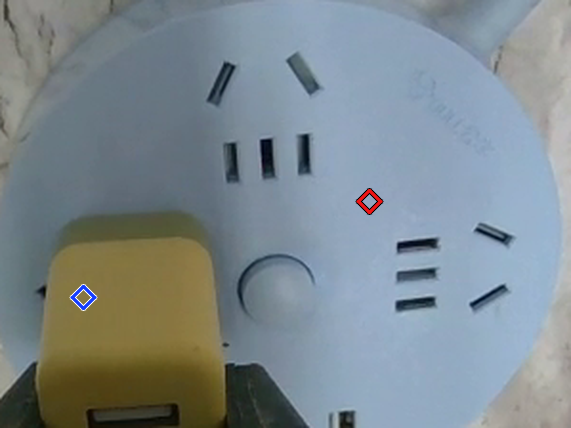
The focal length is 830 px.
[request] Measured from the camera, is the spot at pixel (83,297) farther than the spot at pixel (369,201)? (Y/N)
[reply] N.
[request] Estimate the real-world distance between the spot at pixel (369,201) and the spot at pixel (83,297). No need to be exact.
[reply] I get 52 mm.
